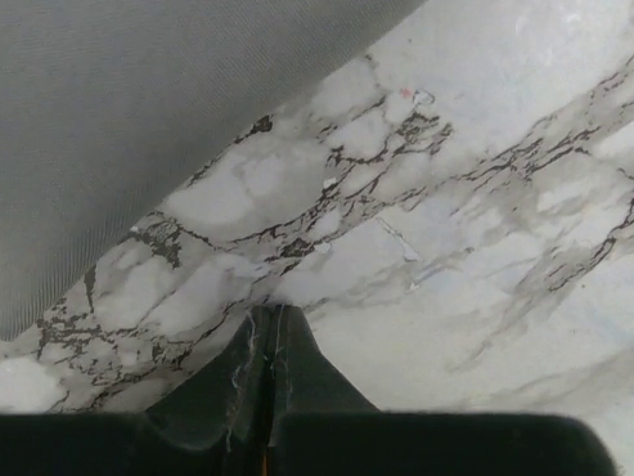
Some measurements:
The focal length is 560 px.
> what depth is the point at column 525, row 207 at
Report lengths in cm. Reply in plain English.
Looking through the camera, the point at column 525, row 207 is about 14.2 centimetres away.
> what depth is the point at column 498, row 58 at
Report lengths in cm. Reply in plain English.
Looking through the camera, the point at column 498, row 58 is about 12.5 centimetres away.
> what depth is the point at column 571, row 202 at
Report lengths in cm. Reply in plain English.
Looking through the camera, the point at column 571, row 202 is about 14.2 centimetres away.
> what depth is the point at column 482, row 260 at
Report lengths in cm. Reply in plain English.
Looking through the camera, the point at column 482, row 260 is about 14.8 centimetres away.
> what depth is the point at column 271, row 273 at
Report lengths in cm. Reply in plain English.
Looking through the camera, the point at column 271, row 273 is about 14.5 centimetres away.
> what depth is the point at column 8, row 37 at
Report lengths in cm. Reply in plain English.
Looking through the camera, the point at column 8, row 37 is about 9.5 centimetres away.
